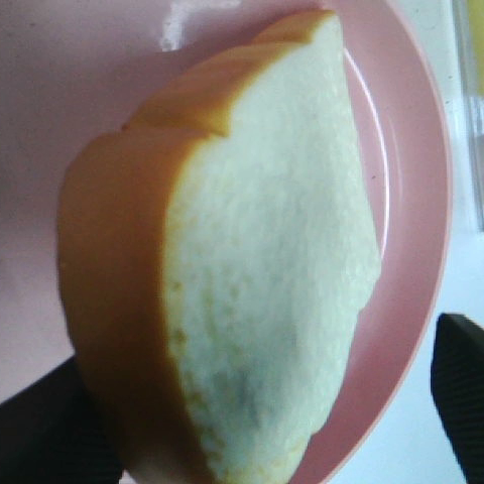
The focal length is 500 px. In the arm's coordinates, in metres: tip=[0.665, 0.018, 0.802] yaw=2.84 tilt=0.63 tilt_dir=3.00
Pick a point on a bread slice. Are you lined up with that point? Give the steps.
Bread slice: at (227, 380)
Where the gripper would land if it went straight down: (174, 268)
Offset right in the image ≈ -0.030 m, after correcting for the viewing angle (in raw pixels, the point is right of the landing spot)
Offset up in the image ≈ 0.015 m, after correcting for the viewing angle (in raw pixels, the point is below the landing spot)
Image right, in the arm's axes = (cos(yaw), sin(yaw)) = (cos(2.84), sin(2.84)) = (-0.955, 0.297)
Image up, in the arm's axes = (-sin(yaw), cos(yaw)) = (-0.297, -0.955)
Move = offset right · image right + offset up · image up = -0.030 · (-0.955, 0.297) + 0.015 · (-0.297, -0.955) = (0.024, -0.023) m
New position = tip + move = (0.665, 0.018) + (0.024, -0.023) = (0.689, -0.005) m
Length of the move = √(0.024² + (-0.023)²) = 0.033 m
Lined up (within 0.02 m)? 0.033 ≥ 0.02, so no
